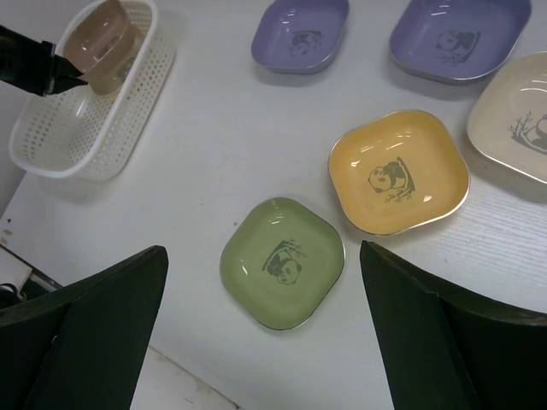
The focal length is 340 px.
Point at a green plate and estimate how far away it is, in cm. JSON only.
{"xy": [282, 262], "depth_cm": 43.7}
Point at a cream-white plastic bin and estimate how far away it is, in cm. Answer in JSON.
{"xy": [74, 132], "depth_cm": 67.8}
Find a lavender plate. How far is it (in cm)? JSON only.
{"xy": [453, 42], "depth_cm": 44.4}
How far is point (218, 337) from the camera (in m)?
0.44
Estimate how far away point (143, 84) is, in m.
0.57
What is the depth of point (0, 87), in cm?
66.1
